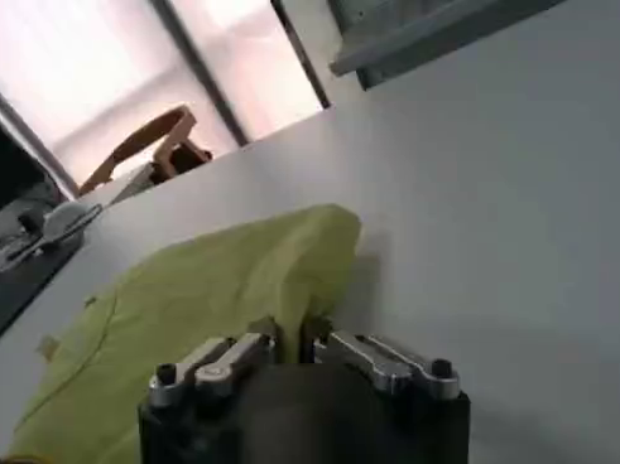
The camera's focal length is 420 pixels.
Can you tell how far the surface at (177, 56) is from the camera? Use cm.

180.7

Is the surface at (597, 299) in excess of 22cm from the lens?

No

What's nearer the camera in this picture, the surface at (277, 180) or the surface at (600, 167)?

surface at (600, 167)

Between the surface at (488, 47) and the surface at (600, 366), which is further from where the shot was taken?

surface at (488, 47)

Range to the surface at (542, 160)? Use cm.

26.5

In the actual world, the surface at (542, 160) is how far from the surface at (177, 56)? Use cm.

185.4

